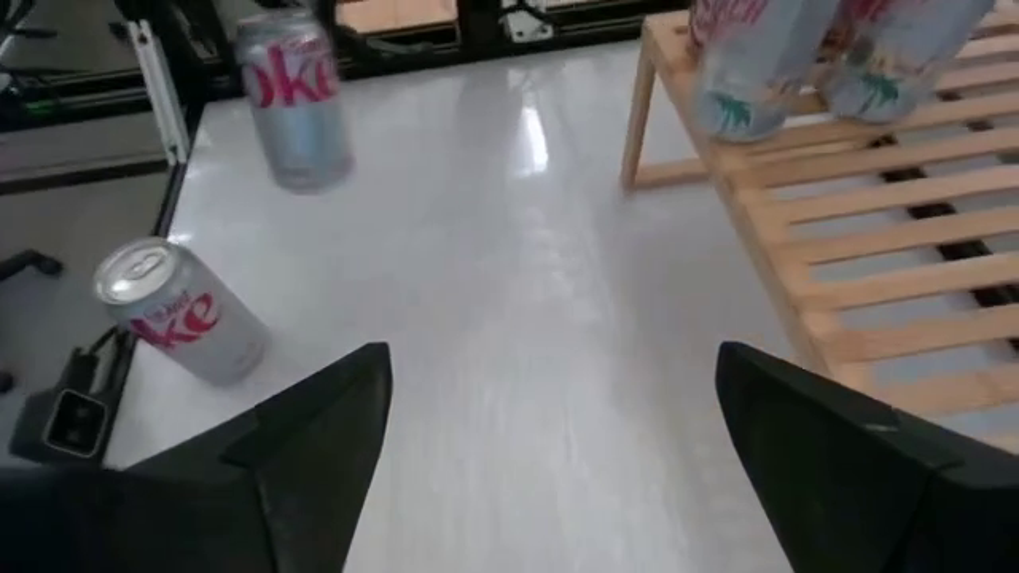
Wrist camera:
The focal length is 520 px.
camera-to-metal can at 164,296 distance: 13.4 in
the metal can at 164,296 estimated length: 5.2 in
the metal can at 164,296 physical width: 2.5 in
